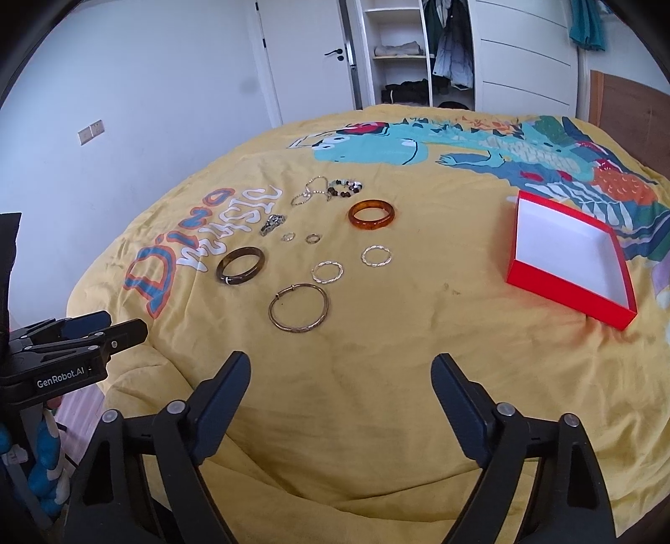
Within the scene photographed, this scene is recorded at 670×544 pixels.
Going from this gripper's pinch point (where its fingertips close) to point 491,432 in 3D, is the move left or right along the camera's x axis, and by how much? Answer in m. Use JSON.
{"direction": "right", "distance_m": 0.043}

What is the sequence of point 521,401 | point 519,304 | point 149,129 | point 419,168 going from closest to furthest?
point 521,401
point 519,304
point 419,168
point 149,129

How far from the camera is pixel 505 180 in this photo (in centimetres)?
42.9

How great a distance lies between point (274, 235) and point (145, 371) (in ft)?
0.93

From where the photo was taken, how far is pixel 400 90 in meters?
1.35

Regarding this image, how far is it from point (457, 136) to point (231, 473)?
3.080 feet

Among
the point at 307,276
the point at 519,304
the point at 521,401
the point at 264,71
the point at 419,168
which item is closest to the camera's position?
the point at 521,401

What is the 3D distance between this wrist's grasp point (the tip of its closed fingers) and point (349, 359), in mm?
115

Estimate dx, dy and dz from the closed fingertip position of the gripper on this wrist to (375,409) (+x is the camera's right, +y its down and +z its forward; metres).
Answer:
(0.029, 0.069, 0.072)

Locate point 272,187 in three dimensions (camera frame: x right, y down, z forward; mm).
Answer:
(-154, -222, 538)

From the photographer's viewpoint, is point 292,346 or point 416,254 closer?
point 292,346

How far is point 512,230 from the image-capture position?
332mm

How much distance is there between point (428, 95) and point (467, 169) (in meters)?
1.31

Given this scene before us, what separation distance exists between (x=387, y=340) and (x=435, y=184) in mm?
350

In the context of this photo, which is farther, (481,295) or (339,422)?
(481,295)

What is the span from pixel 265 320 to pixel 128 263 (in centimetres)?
43.4

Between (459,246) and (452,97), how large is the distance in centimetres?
197.1

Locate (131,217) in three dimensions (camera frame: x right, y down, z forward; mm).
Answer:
(-1289, -422, 1164)

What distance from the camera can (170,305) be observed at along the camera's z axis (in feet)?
1.04

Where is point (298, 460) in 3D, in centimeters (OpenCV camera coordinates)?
(-3.5, 14.6, 17.8)

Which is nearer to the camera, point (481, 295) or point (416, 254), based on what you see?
point (481, 295)

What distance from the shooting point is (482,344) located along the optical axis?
8.86 inches

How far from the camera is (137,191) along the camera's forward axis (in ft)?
3.81

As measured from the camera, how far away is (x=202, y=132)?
1.50m

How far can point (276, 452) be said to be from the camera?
184 mm

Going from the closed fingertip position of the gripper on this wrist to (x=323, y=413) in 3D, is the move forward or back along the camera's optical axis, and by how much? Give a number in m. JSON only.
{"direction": "forward", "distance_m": 0.075}

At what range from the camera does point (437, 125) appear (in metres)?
0.77
